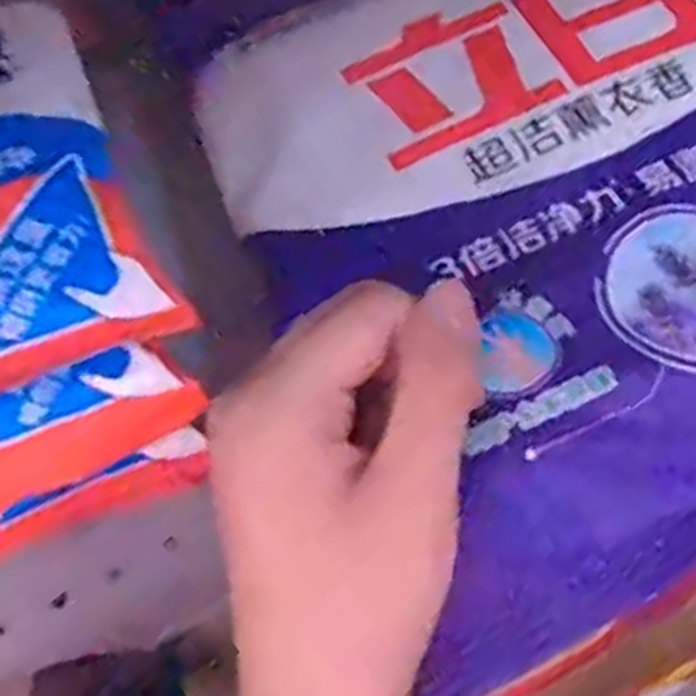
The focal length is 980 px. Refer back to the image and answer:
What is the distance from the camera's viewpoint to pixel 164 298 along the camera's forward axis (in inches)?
10.68

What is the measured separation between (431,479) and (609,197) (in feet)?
0.403

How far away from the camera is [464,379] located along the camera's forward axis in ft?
0.823

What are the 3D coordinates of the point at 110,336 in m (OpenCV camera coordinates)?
(-0.060, -0.004, 0.272)

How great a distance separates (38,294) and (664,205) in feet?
0.611

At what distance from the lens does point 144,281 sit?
272 millimetres

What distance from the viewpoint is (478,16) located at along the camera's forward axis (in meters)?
0.362

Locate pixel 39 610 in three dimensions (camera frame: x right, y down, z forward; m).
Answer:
(-0.088, 0.075, 0.331)

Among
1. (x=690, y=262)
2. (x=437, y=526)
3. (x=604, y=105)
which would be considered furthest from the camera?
(x=604, y=105)

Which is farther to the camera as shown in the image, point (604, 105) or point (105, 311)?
point (604, 105)

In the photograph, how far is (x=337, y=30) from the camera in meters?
0.381

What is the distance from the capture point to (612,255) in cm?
30.2

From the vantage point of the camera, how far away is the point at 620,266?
0.299 m

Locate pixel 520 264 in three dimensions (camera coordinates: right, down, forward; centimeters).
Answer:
(5.4, -2.5, 30.6)

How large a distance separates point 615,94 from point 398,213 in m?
0.089

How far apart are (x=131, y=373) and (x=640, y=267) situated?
0.151 m

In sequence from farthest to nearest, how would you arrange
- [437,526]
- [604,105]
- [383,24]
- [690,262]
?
[383,24] → [604,105] → [690,262] → [437,526]

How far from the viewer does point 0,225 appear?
0.277m

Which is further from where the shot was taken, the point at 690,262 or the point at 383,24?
the point at 383,24

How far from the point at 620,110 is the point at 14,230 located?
19.4 centimetres

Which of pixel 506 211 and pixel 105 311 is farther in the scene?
pixel 506 211

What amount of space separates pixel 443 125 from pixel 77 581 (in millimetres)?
183

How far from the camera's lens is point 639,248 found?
30.1 cm
